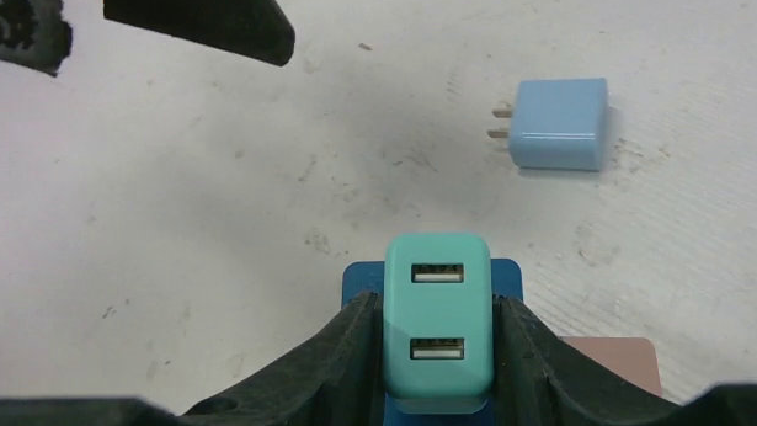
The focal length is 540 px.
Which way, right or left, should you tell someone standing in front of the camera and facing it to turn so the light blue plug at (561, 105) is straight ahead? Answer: Left.
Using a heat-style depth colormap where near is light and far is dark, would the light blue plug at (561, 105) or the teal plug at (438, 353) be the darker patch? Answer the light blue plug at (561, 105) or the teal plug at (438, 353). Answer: The light blue plug.
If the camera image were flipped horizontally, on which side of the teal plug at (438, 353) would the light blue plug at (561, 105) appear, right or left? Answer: Left.
